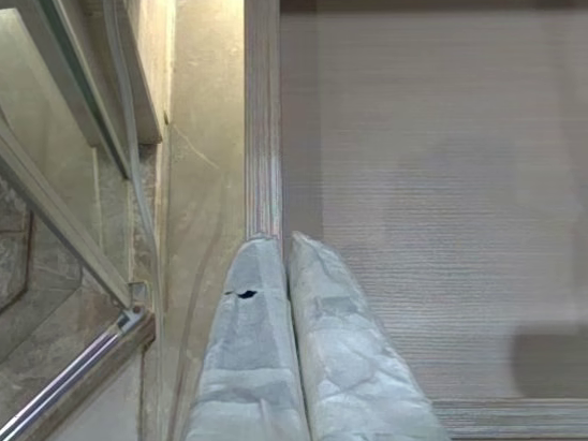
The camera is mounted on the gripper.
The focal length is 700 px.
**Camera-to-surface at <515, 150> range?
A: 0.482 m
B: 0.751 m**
A: 0.482 m

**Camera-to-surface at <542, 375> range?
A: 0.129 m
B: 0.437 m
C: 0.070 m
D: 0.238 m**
B: 0.437 m

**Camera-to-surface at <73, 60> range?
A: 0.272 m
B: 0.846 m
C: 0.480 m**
C: 0.480 m

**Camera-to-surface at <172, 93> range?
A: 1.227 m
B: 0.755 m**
B: 0.755 m

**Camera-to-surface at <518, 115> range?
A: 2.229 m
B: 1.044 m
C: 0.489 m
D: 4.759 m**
C: 0.489 m

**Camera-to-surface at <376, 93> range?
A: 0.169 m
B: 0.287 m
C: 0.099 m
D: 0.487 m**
D: 0.487 m

